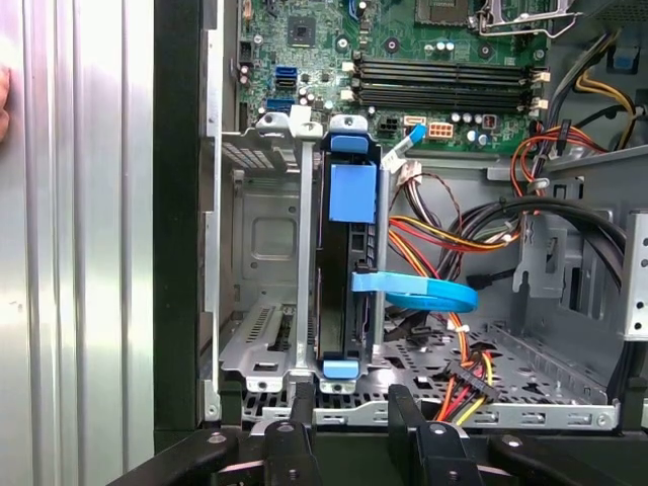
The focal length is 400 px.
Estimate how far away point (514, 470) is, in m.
0.10
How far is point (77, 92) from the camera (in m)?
0.33
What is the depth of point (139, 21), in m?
0.33
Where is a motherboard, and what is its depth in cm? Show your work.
Pixel: (403, 65)
Opposite edges: (238, 65), (546, 79)
Size in the image = √((546 - 238)² + (79 - 65)²) = 308 px
Real size ≈ 23.7 cm
Depth = focal length · real size / size in the image = 400 · 23.7 / 308 = 30.8 cm
